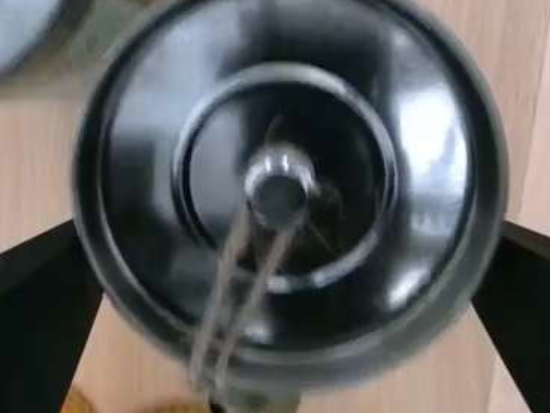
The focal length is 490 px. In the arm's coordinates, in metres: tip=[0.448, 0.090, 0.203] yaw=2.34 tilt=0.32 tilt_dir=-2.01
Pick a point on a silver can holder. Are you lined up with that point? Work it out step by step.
Silver can holder: at (275, 183)
Going straight down, the gripper lands at: (287, 235)
Gap right in the picture ≈ -0.001 m
Gap up in the picture ≈ 0.015 m
Picture right, in the arm's axes = (cos(yaw), sin(yaw)) = (cos(2.34), sin(2.34)) = (-0.696, 0.718)
Picture up, in the arm's axes = (-sin(yaw), cos(yaw)) = (-0.718, -0.696)
Move = gap right × picture right + gap up × picture up = -0.001 × (-0.696, 0.718) + 0.015 × (-0.718, -0.696) = (-0.010, -0.011) m
Goal = tip + move = (0.448, 0.090) + (-0.010, -0.011) = (0.438, 0.079) m
Length of the move = √((-0.010)² + (-0.011)²) = 0.015 m
Lined up (within 0.02 m)? 0.015 < 0.02, so yes
